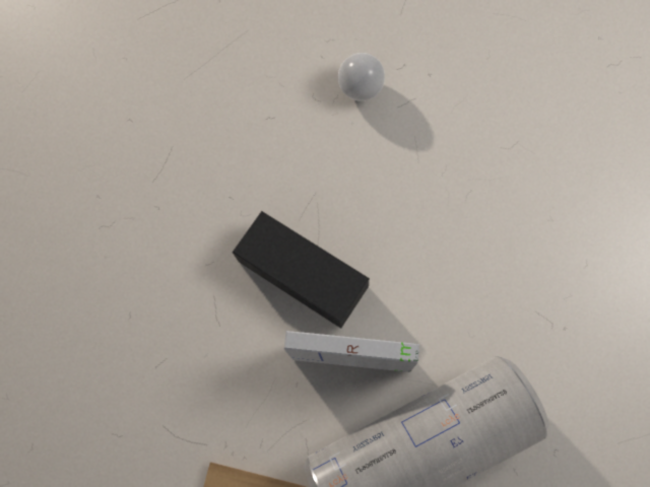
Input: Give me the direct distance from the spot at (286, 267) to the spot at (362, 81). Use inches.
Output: 5.4 in
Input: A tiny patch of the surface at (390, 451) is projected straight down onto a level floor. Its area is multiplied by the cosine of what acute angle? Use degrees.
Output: 18°
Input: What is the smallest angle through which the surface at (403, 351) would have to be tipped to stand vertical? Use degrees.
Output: 90°
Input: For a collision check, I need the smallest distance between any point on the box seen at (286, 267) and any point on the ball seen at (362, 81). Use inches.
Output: 4.1 in
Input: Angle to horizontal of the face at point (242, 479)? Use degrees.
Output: 0°
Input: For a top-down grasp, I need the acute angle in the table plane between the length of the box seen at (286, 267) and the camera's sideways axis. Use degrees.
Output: 33°
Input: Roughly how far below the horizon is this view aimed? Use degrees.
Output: 74°
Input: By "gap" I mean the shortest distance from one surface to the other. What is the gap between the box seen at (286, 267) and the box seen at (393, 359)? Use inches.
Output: 0.5 in
